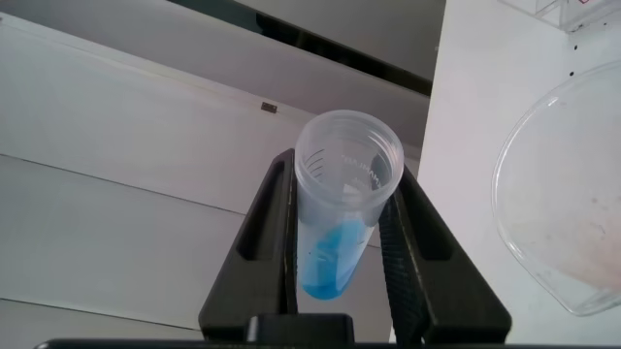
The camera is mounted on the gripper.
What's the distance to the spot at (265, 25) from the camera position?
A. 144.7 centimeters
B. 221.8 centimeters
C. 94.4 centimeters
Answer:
A
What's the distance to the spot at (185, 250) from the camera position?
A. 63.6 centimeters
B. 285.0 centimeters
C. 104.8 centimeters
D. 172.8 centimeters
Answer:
C
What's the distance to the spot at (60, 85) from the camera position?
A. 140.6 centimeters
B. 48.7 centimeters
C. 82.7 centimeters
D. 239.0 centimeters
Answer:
C
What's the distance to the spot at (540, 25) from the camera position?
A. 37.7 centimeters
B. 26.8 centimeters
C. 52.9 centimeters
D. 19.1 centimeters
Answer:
B
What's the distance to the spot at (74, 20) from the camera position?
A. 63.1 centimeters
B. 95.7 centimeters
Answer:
B
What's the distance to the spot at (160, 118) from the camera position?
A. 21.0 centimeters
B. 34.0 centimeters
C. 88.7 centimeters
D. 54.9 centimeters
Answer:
C
